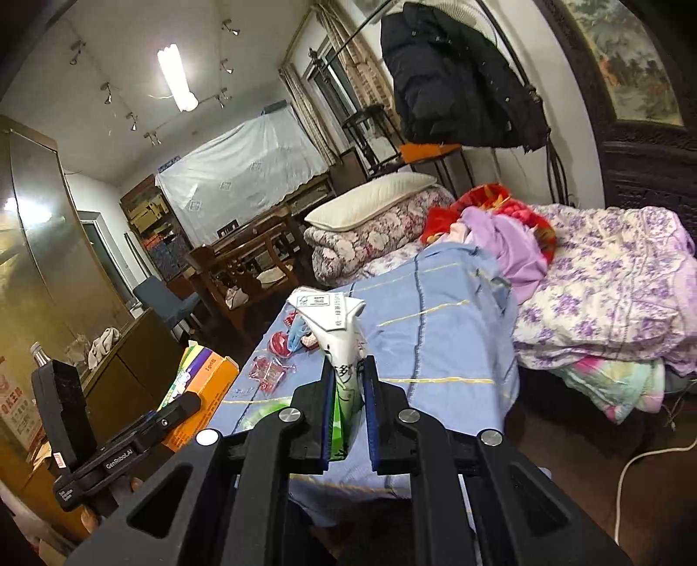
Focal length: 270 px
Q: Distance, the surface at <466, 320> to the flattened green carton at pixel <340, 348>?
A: Around 13.0 inches.
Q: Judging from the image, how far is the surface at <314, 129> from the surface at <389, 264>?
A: About 101.6 inches, straight-line.
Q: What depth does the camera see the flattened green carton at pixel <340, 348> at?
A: 3.8 inches from the camera.
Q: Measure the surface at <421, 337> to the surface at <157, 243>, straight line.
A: They're about 141.0 inches apart.
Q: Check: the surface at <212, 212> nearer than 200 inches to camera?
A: yes
